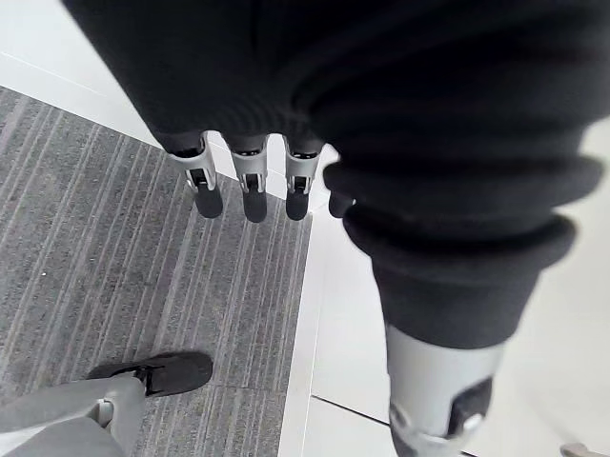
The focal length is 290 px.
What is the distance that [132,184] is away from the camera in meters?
0.546

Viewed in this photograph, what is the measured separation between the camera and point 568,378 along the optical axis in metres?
0.234

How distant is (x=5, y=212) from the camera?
446 mm

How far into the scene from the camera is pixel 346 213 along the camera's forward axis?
0.240 ft

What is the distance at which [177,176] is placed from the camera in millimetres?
585

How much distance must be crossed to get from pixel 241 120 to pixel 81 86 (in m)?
0.595

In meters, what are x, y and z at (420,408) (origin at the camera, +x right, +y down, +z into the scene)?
(0.024, 0.039, 0.065)

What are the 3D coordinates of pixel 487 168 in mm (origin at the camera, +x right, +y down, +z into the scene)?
(27, -10, 44)

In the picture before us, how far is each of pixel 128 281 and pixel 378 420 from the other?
468 mm

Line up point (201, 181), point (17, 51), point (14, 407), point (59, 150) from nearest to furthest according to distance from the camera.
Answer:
1. point (201, 181)
2. point (14, 407)
3. point (17, 51)
4. point (59, 150)

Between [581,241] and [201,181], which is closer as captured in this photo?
[201,181]

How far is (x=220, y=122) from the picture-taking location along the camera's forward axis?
0.220 feet

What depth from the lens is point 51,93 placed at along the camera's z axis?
487 mm

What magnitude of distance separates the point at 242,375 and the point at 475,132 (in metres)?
0.619

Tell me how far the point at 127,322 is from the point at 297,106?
0.572 metres

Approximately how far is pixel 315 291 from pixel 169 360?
296 mm

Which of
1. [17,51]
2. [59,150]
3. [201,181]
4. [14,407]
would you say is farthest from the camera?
[59,150]

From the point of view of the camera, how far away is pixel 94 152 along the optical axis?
0.528m

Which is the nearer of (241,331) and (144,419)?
(144,419)

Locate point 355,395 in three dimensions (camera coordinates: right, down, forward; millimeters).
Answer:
(64, 250, 447)

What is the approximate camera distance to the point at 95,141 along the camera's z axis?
20.97 inches
